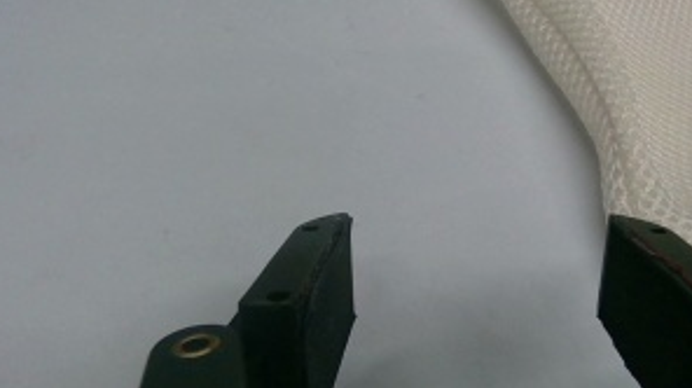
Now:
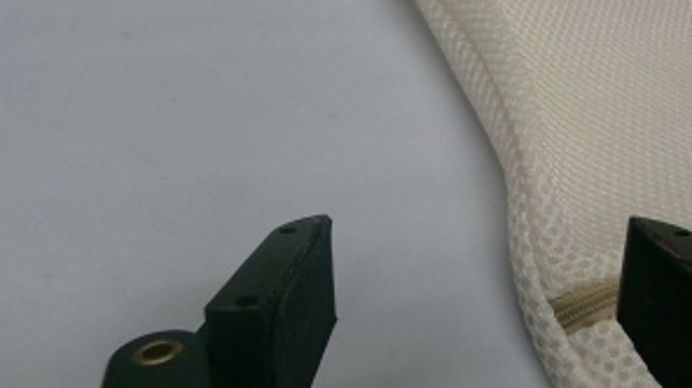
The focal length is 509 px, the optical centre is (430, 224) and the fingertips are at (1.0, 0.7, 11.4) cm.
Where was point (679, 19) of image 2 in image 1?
out of view
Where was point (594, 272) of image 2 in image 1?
out of view
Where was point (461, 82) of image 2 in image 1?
[545, 65]
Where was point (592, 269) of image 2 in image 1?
out of view
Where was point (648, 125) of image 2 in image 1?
out of view
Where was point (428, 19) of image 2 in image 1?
[509, 8]
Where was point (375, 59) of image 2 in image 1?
[457, 47]
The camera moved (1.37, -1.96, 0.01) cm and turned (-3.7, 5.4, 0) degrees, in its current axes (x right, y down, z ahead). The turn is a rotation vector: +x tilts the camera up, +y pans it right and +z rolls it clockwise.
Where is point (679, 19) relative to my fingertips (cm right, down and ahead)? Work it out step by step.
In image 1: out of view, so can't triangulate
Depth ≈ 24.2 cm
Right of the camera = (x − centre x) × depth ÷ focal length = (679 − 430) × 24.2 ÷ 509 = 11.8 cm
Down from the camera = (y − centre y) × depth ÷ focal length = (19 − 224) × 24.2 ÷ 509 = -9.7 cm
From the fingertips = (right, down, depth) − fingertips = (11.8, -9.7, 24.2) − (1.0, 0.7, 11.4) = (10.8, -10.4, 12.8) cm
Between the fingers? no
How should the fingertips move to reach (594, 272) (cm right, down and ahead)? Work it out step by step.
In image 1: out of view, so can't triangulate
Depth ≈ 14.7 cm
Right of the camera = (x − centre x) × depth ÷ focal length = (594 − 430) × 14.7 ÷ 509 = 4.7 cm
Down from the camera = (y − centre y) × depth ÷ focal length = (272 − 224) × 14.7 ÷ 509 = 1.4 cm
From the fingertips = (right, down, depth) − fingertips = (4.7, 1.4, 14.7) − (1.0, 0.7, 11.4) = (3.7, 0.7, 3.3) cm
Between the fingers? no
